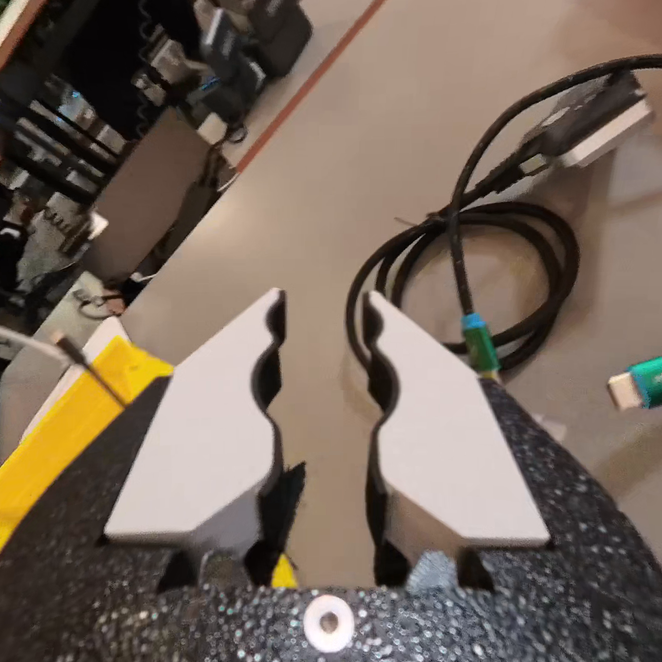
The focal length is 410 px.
Which of the spot at pixel column 57, row 218 and the spot at pixel column 28, row 270 is at the greater distance from the camera? -> The spot at pixel column 28, row 270
I'd like the distance from the camera to the spot at pixel column 426, row 233. -> 0.294 m
Which is the far one, the spot at pixel column 233, row 99 or the spot at pixel column 391, row 191? -> The spot at pixel column 233, row 99
What's the as-the-crow-flies distance from the spot at pixel column 57, row 218 to the spot at pixel column 60, row 137? -> 0.333 m
